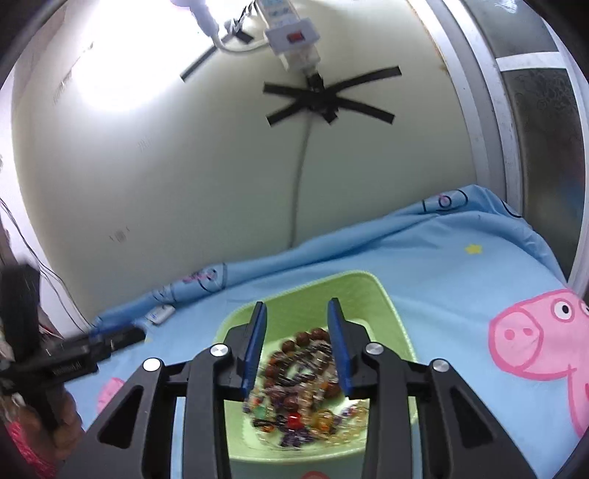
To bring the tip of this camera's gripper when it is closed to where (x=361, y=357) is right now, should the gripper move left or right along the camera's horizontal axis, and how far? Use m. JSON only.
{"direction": "right", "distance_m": 0.022}

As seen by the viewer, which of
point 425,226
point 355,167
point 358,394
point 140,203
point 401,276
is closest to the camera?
point 358,394

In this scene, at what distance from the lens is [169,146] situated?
1.065 feet

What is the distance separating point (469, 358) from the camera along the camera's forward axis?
12.9cm

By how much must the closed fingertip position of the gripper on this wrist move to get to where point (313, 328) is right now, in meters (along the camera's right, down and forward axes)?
(0.016, 0.043, 0.095)

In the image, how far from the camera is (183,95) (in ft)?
0.925

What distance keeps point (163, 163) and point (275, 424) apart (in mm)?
424

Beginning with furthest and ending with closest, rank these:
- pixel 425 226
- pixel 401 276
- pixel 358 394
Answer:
pixel 425 226 > pixel 401 276 > pixel 358 394

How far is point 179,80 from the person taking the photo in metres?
0.267

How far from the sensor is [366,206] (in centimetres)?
35.9

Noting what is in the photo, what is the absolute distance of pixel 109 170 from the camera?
1.109 ft

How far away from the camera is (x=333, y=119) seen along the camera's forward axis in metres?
0.301

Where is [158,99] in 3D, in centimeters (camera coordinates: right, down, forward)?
(-24.7, -27.3, 28.1)

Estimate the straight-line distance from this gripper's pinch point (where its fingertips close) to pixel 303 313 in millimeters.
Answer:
117

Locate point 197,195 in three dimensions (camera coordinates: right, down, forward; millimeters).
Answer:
(-175, -101, 366)

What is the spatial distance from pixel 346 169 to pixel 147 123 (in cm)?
37.3

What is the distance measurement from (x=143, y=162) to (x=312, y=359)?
435 mm

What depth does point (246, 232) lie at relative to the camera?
395 mm

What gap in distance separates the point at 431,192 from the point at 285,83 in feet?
0.995

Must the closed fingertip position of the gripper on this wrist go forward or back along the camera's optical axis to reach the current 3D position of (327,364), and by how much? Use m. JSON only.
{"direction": "forward", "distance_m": 0.053}

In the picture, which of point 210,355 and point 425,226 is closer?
point 210,355

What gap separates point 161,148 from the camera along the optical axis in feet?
1.068

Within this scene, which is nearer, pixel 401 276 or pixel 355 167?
pixel 401 276

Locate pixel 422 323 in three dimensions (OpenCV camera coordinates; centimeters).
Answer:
(12.2, 6.9, 18.6)

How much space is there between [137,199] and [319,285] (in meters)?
0.399

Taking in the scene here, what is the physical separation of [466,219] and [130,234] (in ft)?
2.083

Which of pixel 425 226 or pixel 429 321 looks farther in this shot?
pixel 425 226
